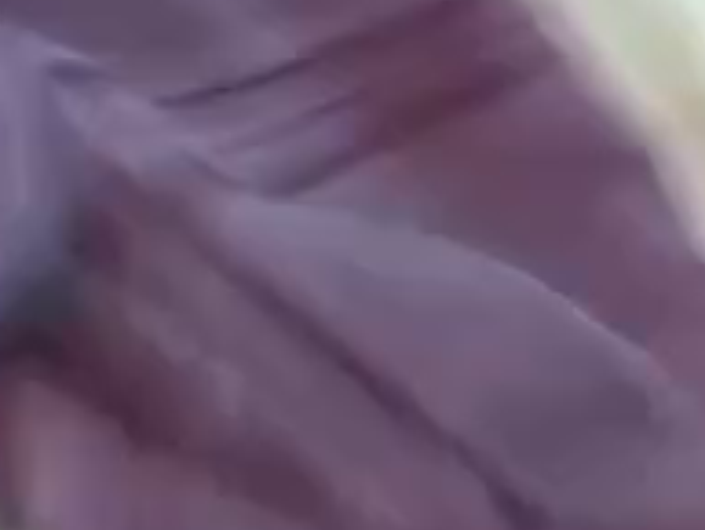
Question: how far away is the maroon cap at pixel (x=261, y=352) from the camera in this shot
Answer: 3.9 inches

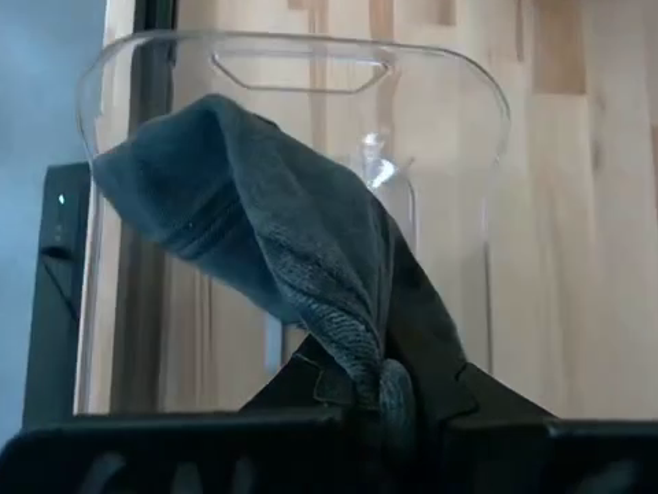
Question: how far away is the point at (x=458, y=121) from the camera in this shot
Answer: 11.6 inches

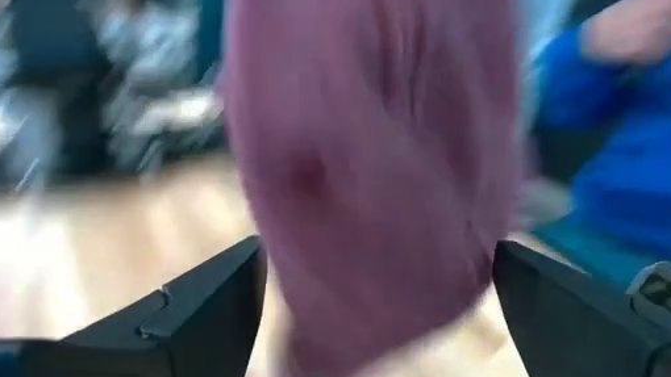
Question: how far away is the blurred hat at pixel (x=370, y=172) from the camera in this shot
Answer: 3.8 inches

